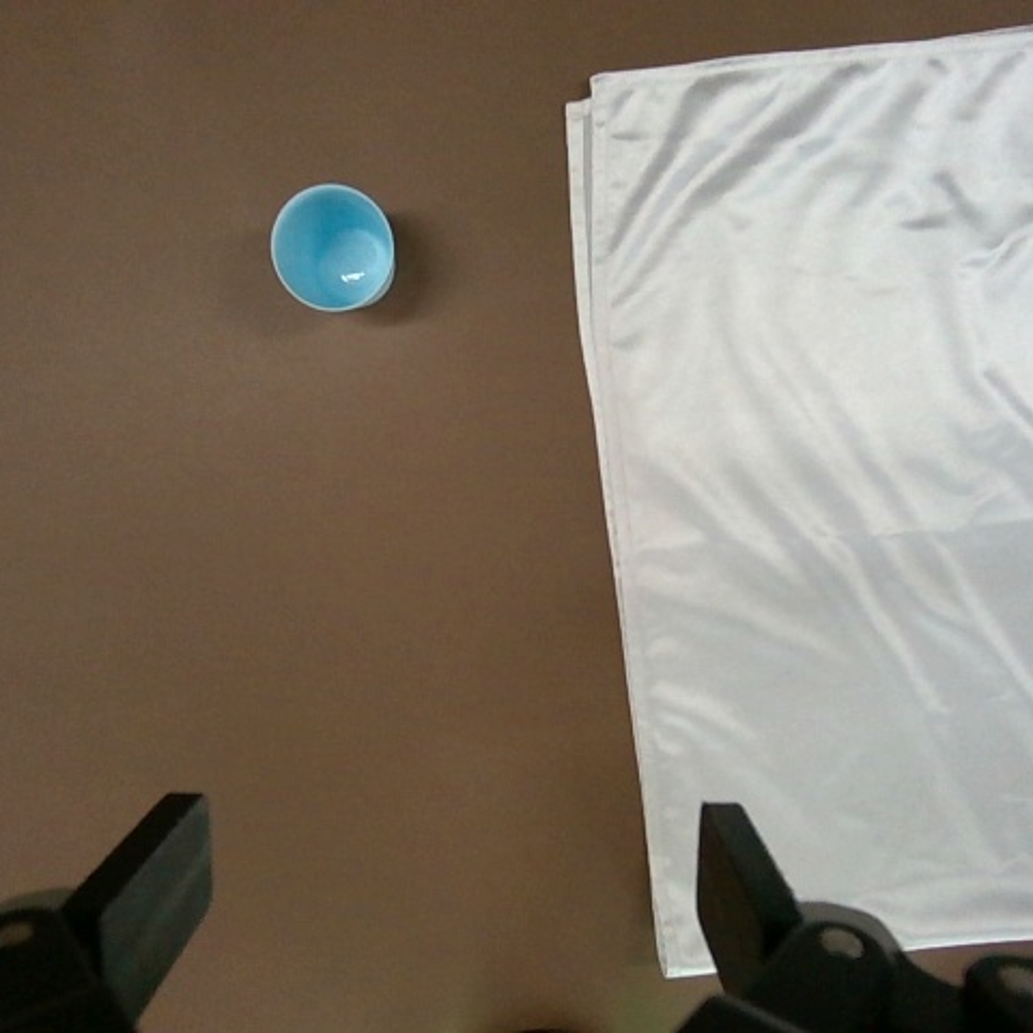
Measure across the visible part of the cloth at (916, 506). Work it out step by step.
Physical size ≈ 69.1 cm
Endpoints: (872, 45), (959, 941)
Apparent size = √((959 - 872)² + (941 - 45)²) = 900 px
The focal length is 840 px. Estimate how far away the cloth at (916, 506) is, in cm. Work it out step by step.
Distance from the camera = focal length · physical size / apparent size = 840 · 69.1 / 900 = 64.5 cm
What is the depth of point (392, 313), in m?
0.60
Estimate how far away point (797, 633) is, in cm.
64.0
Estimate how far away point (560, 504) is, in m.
0.62
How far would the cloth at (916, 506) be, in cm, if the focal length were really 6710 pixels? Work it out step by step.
Distance from the camera = focal length · physical size / apparent size = 6710 · 69.1 / 900 = 515.2 cm
